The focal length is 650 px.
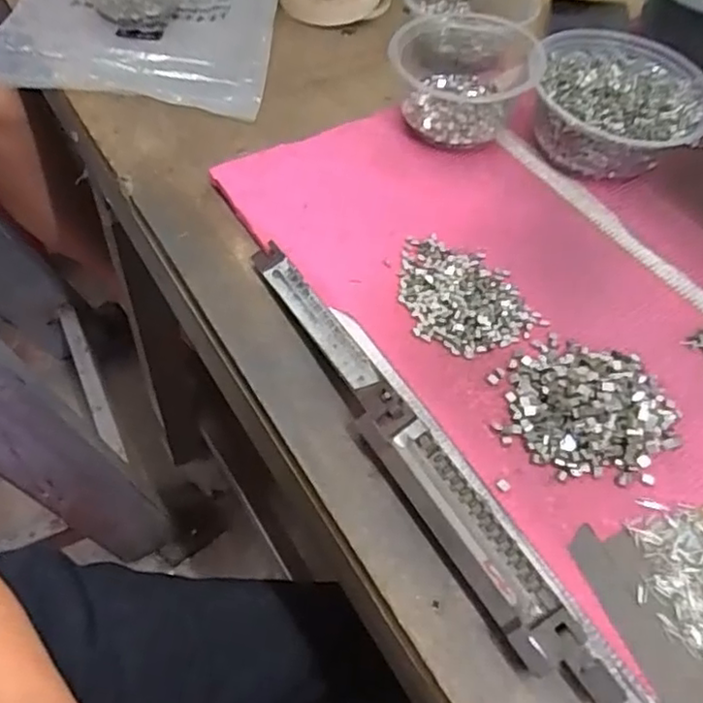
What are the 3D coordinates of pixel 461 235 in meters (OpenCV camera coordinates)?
(0.075, -0.081, 0.455)

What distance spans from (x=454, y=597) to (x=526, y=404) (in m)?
0.12

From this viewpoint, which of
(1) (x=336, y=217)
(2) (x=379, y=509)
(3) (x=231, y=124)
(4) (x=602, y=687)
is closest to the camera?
(4) (x=602, y=687)

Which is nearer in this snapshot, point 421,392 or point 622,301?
point 421,392

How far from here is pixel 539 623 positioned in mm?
321

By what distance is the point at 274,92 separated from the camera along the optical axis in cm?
54.9

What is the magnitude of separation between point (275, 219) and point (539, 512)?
0.25 m

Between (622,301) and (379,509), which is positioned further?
(622,301)

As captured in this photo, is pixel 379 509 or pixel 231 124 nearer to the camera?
pixel 379 509

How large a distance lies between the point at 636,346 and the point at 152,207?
340 mm

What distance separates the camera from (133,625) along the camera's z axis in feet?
1.52

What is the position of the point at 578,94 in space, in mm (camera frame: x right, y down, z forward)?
(162, -185, 472)

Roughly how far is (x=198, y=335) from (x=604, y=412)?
0.26 meters

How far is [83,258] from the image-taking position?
934 mm

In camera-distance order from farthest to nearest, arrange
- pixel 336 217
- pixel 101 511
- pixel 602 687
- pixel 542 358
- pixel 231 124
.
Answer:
pixel 101 511
pixel 231 124
pixel 336 217
pixel 542 358
pixel 602 687

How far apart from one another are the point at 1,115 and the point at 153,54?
0.28 m

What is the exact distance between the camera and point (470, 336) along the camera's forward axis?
16.21 inches

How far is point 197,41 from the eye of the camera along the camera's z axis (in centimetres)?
58.5

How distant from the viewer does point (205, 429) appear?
987 mm

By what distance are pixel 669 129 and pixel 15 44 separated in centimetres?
53.2

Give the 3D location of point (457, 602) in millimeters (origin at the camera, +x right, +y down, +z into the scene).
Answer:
(53, 126, 340)

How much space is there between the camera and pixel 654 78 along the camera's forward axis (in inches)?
19.21

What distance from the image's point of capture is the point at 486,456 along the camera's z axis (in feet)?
1.23
